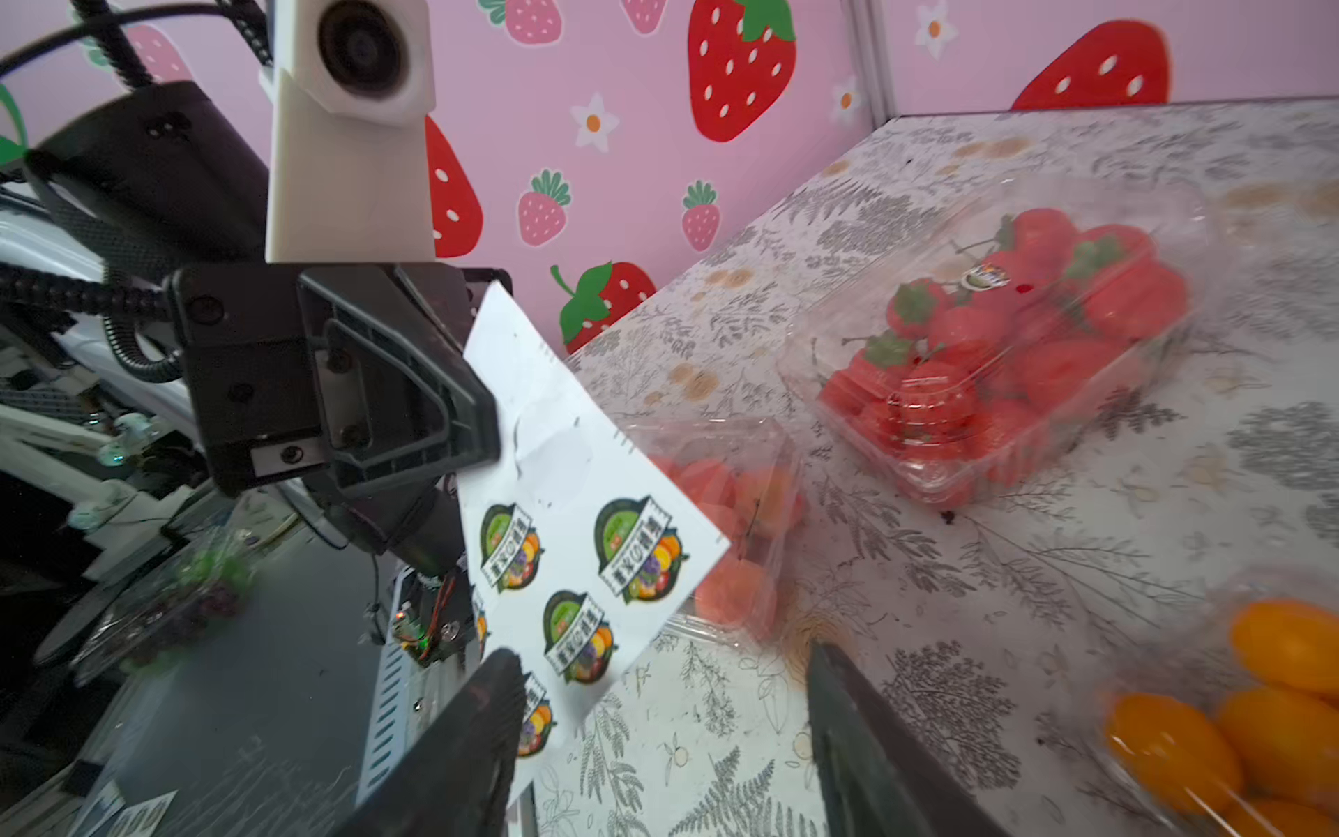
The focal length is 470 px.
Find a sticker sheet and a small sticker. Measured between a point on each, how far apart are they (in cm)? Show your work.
Sticker sheet: at (593, 547), depth ≈ 9.5 cm
Small sticker: at (509, 536), depth ≈ 10.8 cm
Offset in the image plane ≈ 2.1 cm
Depth offset = 10.8 − 9.5 = 1.3 cm
Distance = √(offset in the image plane² + depth offset²) = √(2.1² + 1.3²) = 2.5 cm
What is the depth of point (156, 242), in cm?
17.4
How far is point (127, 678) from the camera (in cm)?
60.9
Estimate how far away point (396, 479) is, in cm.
13.1
